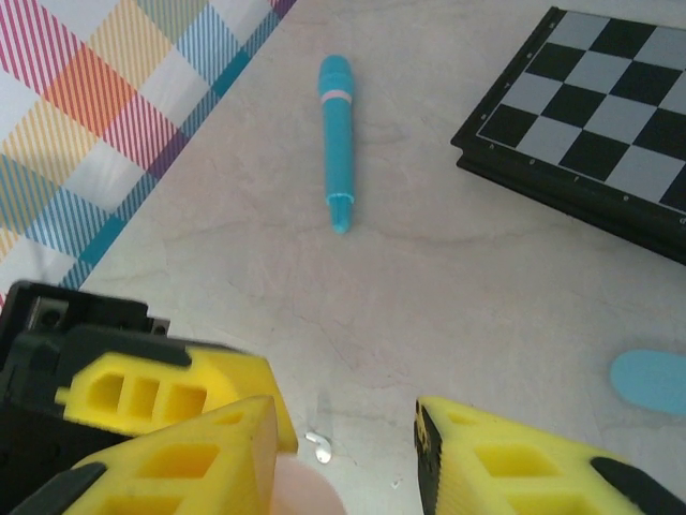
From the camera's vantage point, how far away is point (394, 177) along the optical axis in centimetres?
47.0

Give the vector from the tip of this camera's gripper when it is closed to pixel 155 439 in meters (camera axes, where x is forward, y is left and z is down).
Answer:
(-0.022, 0.032, -0.005)

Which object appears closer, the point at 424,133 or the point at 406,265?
the point at 406,265

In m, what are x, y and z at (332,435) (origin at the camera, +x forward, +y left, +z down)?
(0.390, 0.005, 0.163)

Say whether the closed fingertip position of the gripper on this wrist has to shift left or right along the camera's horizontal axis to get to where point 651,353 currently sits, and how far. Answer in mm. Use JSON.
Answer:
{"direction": "right", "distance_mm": 223}

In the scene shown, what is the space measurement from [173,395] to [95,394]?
2.3 cm

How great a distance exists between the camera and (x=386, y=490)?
354mm

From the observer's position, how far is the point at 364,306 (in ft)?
1.398

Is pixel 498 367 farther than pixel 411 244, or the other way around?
pixel 411 244

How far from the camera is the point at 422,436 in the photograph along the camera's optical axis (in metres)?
0.084

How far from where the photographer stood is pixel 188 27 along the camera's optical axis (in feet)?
2.055

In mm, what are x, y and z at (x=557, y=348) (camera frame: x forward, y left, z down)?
(345, -181, 73)

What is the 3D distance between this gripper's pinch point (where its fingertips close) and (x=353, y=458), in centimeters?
31.7

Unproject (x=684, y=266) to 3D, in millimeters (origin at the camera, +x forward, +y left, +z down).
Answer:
(332, -276, 6)

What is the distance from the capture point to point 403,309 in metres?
0.409

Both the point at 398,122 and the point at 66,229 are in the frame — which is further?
the point at 66,229

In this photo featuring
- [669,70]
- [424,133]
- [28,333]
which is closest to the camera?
[28,333]

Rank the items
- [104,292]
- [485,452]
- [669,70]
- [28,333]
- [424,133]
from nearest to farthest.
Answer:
[485,452] < [28,333] < [669,70] < [424,133] < [104,292]

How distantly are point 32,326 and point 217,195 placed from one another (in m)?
0.451

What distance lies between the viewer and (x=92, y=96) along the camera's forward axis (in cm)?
57.2

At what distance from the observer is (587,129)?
362mm

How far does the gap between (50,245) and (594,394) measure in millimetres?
703

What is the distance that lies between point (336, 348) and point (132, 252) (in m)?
0.352

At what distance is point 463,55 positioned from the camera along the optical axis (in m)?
0.499

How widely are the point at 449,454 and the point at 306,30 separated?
2.244 feet

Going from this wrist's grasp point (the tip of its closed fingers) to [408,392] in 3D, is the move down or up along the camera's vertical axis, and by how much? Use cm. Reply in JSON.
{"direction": "down", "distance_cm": 8.5}

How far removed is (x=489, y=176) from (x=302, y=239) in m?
0.212
